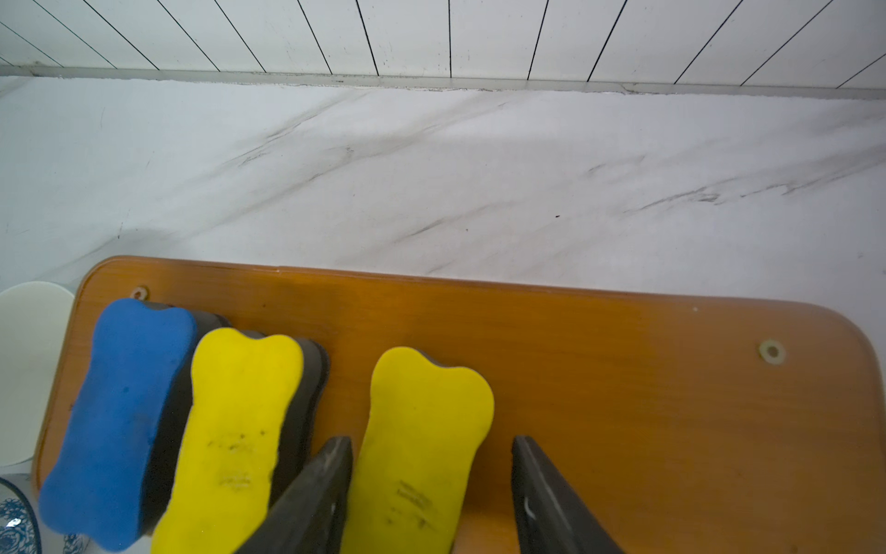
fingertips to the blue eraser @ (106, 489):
left by 10cm; down by 1cm; back by 0cm
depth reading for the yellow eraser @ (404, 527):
8cm
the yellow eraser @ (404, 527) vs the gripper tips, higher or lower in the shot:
lower
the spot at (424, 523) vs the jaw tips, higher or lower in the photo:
lower
